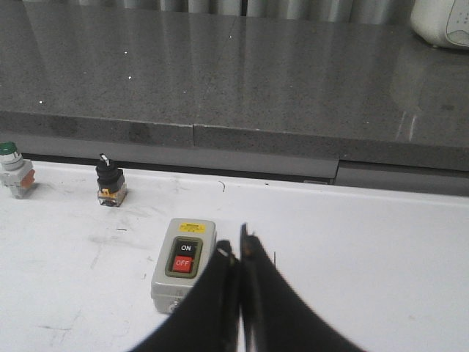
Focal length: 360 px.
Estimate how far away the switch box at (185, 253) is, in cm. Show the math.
Physical size: about 10.6 cm
Edges: (168, 312), (196, 219)
Apparent size = sqrt((196 - 168)^2 + (312 - 219)^2) = 97 px
Distance from the camera = focal length * physical size / apparent size = 360 * 10.6 / 97 = 39.3 cm
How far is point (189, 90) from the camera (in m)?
0.618
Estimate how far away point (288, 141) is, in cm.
52.3
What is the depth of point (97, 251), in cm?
45.1
